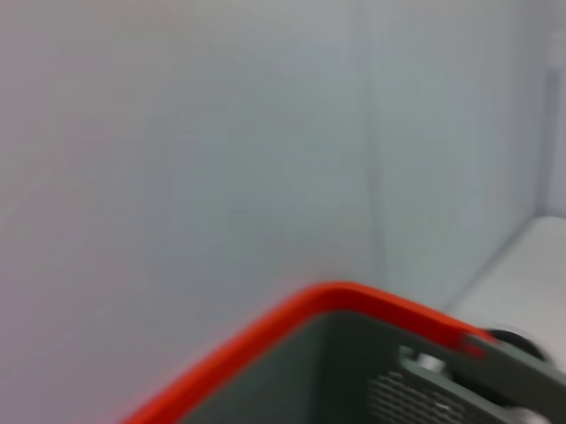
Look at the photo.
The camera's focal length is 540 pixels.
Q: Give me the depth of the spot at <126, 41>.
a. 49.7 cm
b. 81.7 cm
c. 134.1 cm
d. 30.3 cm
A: d
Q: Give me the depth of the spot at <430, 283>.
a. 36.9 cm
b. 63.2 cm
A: b
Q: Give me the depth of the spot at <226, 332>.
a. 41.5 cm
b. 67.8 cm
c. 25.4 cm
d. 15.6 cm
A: a
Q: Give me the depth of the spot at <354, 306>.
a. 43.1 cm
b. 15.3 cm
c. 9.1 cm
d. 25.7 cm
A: a
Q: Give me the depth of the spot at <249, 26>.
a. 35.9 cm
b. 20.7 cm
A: a
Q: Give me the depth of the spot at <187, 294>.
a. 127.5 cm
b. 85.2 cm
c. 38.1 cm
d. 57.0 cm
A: c
